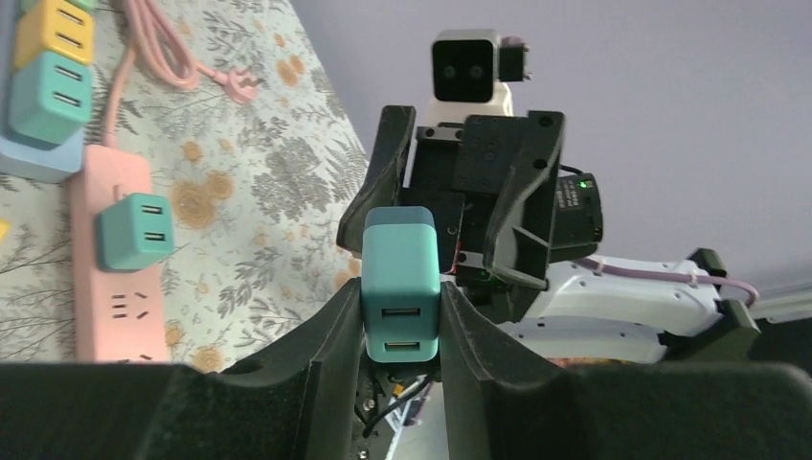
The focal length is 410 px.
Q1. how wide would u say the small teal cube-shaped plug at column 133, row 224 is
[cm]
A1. 5.0cm, roughly.

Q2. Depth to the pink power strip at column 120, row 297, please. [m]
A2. The depth is 0.268m.

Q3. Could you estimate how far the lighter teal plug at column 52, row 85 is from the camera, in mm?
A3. Estimated at 230mm.

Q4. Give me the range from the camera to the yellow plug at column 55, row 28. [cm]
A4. I'd estimate 24.1cm.

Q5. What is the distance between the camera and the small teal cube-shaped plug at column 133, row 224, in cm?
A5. It's 24.6cm away.

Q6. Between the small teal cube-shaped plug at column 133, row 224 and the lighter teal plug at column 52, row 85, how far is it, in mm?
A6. ~87mm

